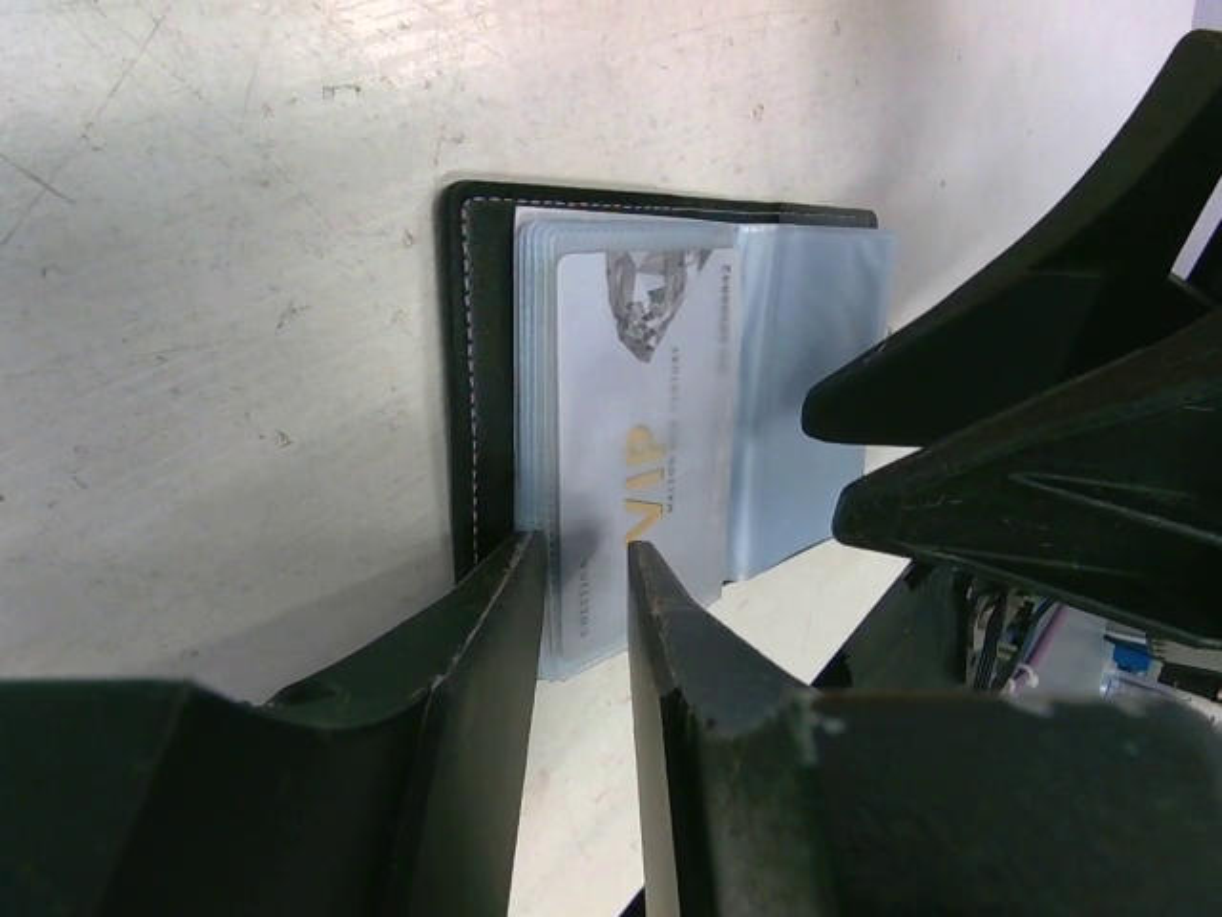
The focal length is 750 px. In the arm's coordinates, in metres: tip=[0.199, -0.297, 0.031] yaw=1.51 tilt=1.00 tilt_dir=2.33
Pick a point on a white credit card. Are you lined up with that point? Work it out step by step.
White credit card: at (646, 319)
Where the gripper would land if lowered vertically: (558, 545)
Offset right in the image ≈ 0.022 m
Offset up in the image ≈ 0.045 m
Image right, in the arm's axes = (cos(yaw), sin(yaw)) = (cos(1.51), sin(1.51)) = (0.061, 0.998)
Image up, in the arm's axes = (-sin(yaw), cos(yaw)) = (-0.998, 0.061)
Move = offset right × image right + offset up × image up = 0.022 × (0.061, 0.998) + 0.045 × (-0.998, 0.061) = (-0.044, 0.025) m
New position = tip + move = (0.199, -0.297) + (-0.044, 0.025) = (0.155, -0.272) m
Length of the move = √((-0.044)² + 0.025²) = 0.051 m
Lined up (within 0.02 m)? 0.051 ≥ 0.02, so no
